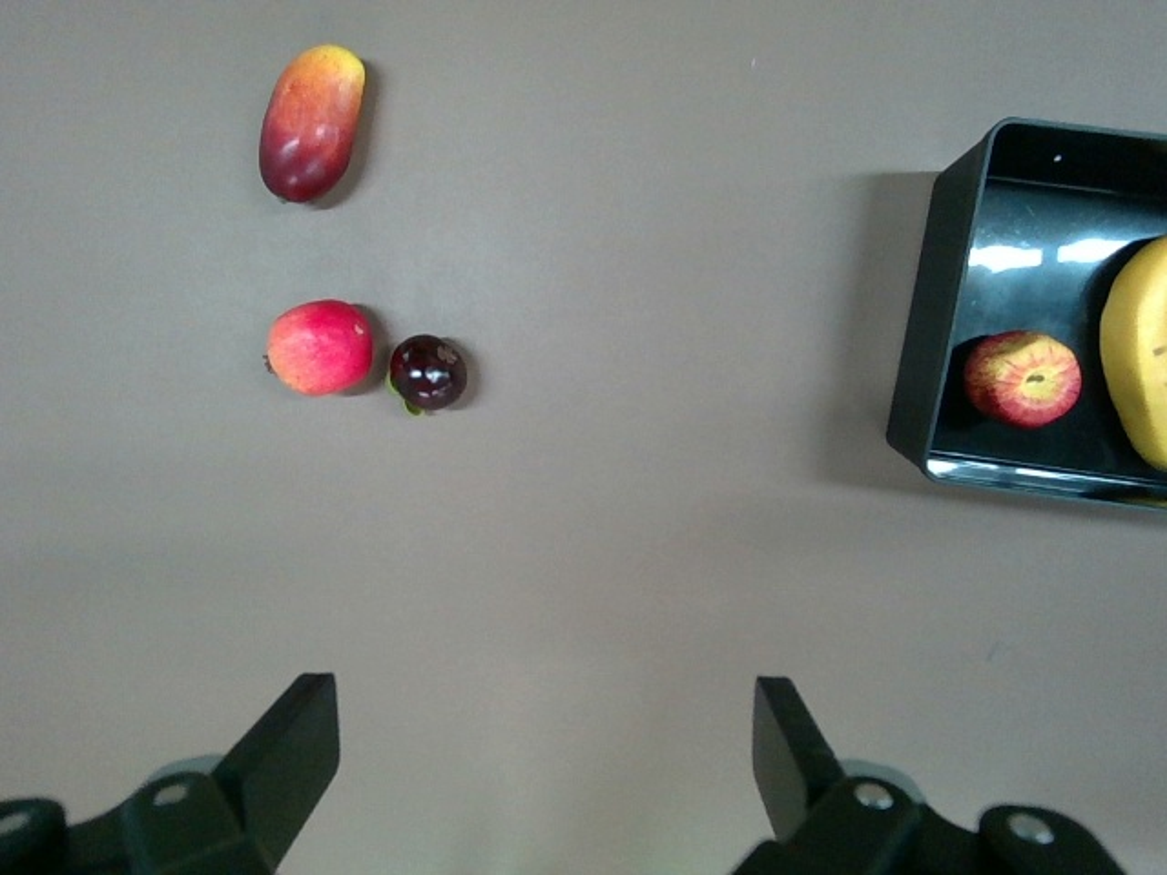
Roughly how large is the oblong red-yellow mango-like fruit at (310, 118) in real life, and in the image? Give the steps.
True size ≈ 11.7 cm
Endpoints: (294, 201), (326, 44)
Size in pixels = √((326 - 294)² + (201 - 44)²) = 160 px
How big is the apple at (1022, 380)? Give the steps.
True size ≈ 7.1 cm
Endpoints: (1022, 330), (1022, 427)
Size in pixels = 427 - 330 = 97 px
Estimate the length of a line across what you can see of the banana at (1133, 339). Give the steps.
True size ≈ 14.4 cm
Endpoints: (1133, 257), (1133, 445)
Size in pixels = 445 - 257 = 188 px
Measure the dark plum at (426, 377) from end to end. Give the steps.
True size ≈ 6.0 cm
Endpoints: (426, 334), (426, 411)
Size in pixels = 411 - 334 = 77 px
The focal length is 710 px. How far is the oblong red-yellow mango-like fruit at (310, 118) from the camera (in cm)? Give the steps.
Depth = focal length · true size / size in pixels = 710 · 11.7 / 160 = 51.9 cm
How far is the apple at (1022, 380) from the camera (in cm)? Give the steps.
Depth = focal length · true size / size in pixels = 710 · 7.1 / 97 = 52.0 cm
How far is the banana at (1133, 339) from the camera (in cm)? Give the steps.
Depth = focal length · true size / size in pixels = 710 · 14.4 / 188 = 54.4 cm
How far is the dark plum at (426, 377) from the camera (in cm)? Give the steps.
Depth = focal length · true size / size in pixels = 710 · 6.0 / 77 = 55.3 cm
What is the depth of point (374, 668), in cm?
64.6
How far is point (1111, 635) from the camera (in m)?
0.602
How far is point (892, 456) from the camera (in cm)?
58.9
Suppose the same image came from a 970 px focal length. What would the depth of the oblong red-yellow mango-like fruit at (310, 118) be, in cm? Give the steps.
Depth = focal length · true size / size in pixels = 970 · 11.7 / 160 = 70.9 cm
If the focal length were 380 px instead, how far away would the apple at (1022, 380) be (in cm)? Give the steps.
Depth = focal length · true size / size in pixels = 380 · 7.1 / 97 = 27.8 cm
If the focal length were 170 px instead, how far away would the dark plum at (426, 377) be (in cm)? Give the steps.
Depth = focal length · true size / size in pixels = 170 · 6.0 / 77 = 13.2 cm
